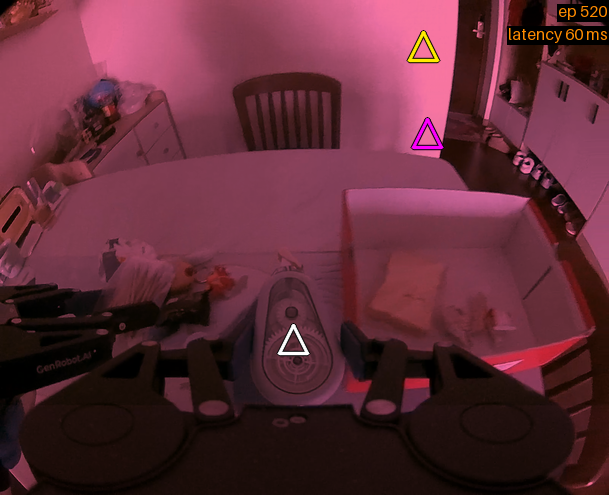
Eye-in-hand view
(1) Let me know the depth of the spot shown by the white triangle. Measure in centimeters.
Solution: 13.4 centimetres
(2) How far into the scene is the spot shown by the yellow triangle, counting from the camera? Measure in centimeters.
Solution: 82.9 centimetres
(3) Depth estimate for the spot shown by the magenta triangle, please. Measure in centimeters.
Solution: 115.6 centimetres
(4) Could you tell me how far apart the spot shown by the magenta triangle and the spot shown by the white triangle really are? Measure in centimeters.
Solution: 135.4 centimetres
